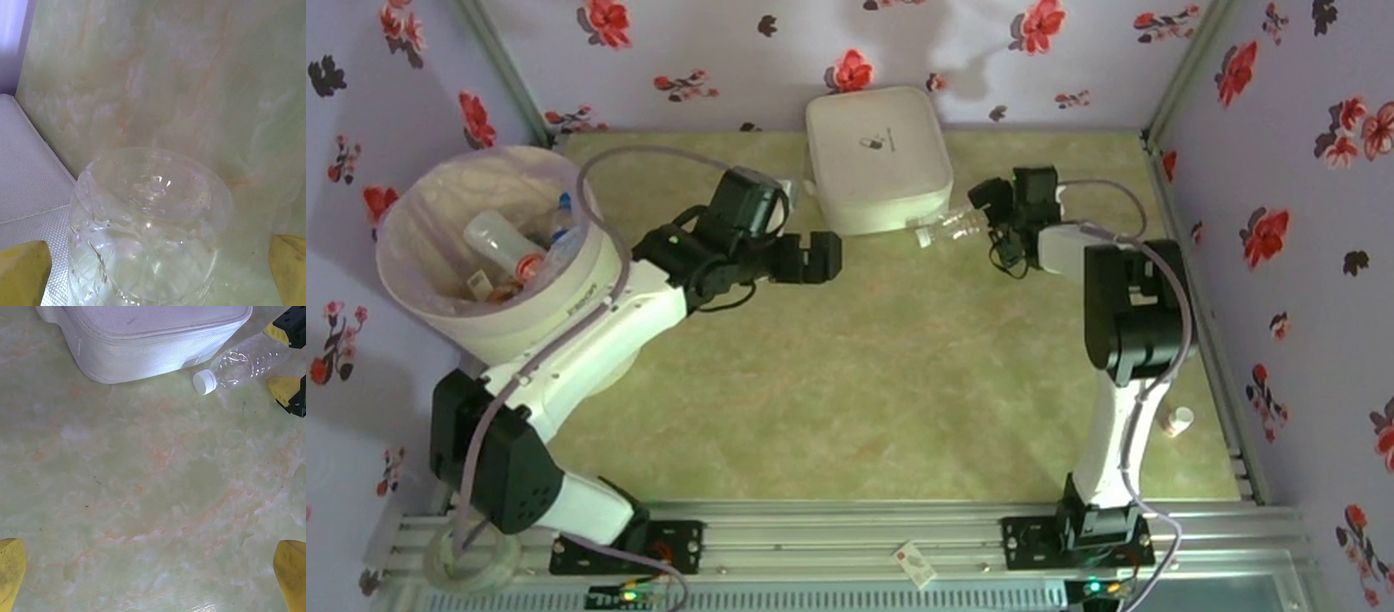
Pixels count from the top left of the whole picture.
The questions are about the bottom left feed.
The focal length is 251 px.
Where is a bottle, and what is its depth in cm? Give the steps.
Pixel: (242, 362)
Opposite edges: (230, 348), (248, 379)
Size in the image = √((248 − 230)² + (379 − 348)²) = 36 px
True size ≈ 5.5 cm
Depth = focal length × true size / size in the image = 251 × 5.5 / 36 = 38.3 cm
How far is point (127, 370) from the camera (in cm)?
30.2
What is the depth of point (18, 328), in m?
0.307
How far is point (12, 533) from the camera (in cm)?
25.7
